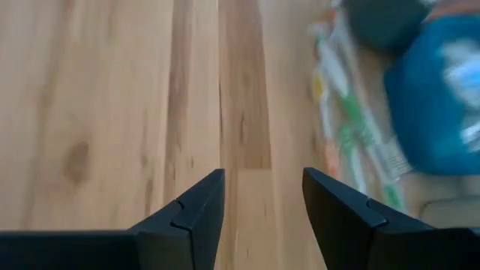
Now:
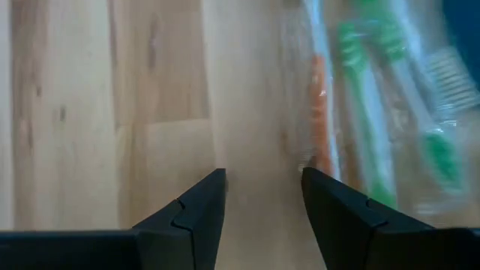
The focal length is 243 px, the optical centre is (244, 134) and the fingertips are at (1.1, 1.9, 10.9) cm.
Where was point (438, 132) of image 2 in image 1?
[390, 183]
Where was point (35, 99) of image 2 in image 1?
[178, 154]
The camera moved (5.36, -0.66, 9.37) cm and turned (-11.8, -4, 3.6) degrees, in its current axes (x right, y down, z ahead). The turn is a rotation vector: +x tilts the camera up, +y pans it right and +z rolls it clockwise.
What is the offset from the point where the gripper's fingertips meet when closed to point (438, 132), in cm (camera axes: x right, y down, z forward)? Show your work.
In image 1: (390, 183)
Lens distortion: small
Without the rotation = (390, 183) rotated by (11.8, 4, -3.6) degrees = (413, 123)
Shift in x = 413 - 438 = -25 px
Pixels from centre = 413 - 244 = 169 px
Depth = (focal length * move right - pixels from centre * move ahead) / shift = (243 * 5.36 - 169 * 9.37) / (-25) = (1302.48 - 1583.53) / (-25) = -281.05 / (-25) = 11.2 cm
Right of the camera = (x - centre x) * depth / focal length = (438 - 244) * 11.2 / 243 = 8.9 cm
Down from the camera = (y - centre y) * depth / focal length = (132 - 134) * 11.2 / 243 = -0.1 cm
Offset = (right, down, depth) - fingertips = (8.9, -0.1, 11.2) - (1.1, 1.9, 10.9) = (7.8, -2.0, 0.3) cm
Between the fingers? no
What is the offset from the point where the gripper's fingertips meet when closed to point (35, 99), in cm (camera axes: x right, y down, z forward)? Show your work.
In image 1: (178, 154)
Lens distortion: small
Without the rotation = (178, 154) rotated by (11.8, 4, -3.6) degrees = (196, 107)
Shift in x = 196 - 35 = 161 px
Pixels from centre = 196 - 244 = -48 px
Depth = (focal length * move right - pixels from centre * move ahead) / shift = (243 * 5.36 - (-48) * 9.37) / 161 = (1302.48 - (-449.76)) / 161 = 1752.24 / 161 = 10.9 cm
Right of the camera = (x - centre x) * depth / focal length = (35 - 244) * 10.9 / 243 = -9.4 cm
Down from the camera = (y - centre y) * depth / focal length = (99 - 134) * 10.9 / 243 = -1.6 cm
Offset = (right, down, depth) - fingertips = (-9.4, -1.6, 10.9) - (1.1, 1.9, 10.9) = (-10.5, -3.5, 0.0) cm
Between the fingers? no
